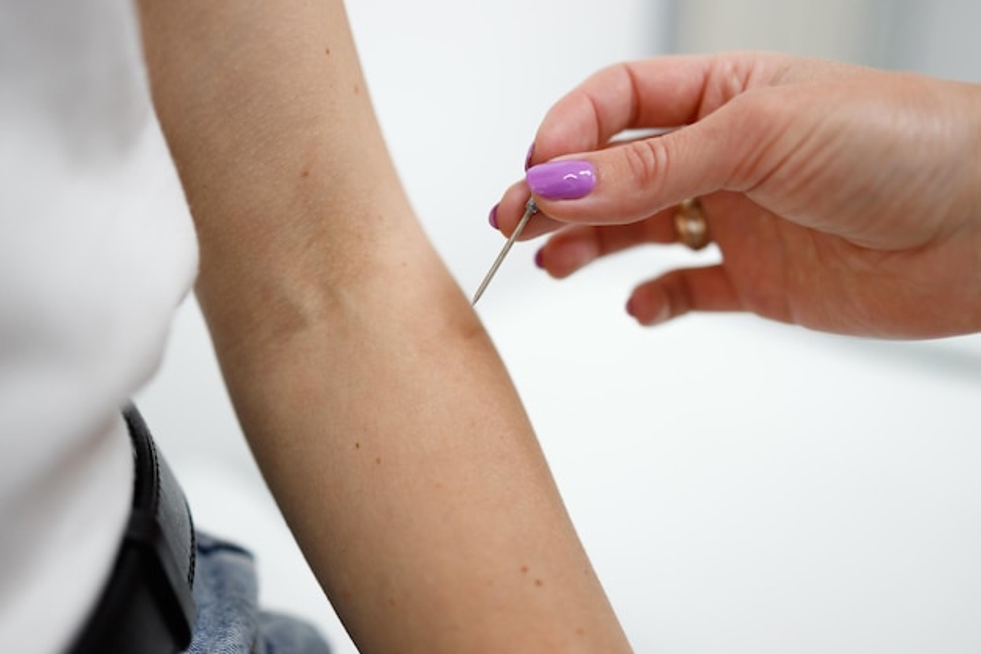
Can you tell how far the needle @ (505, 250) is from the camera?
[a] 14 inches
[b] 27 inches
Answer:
[a]
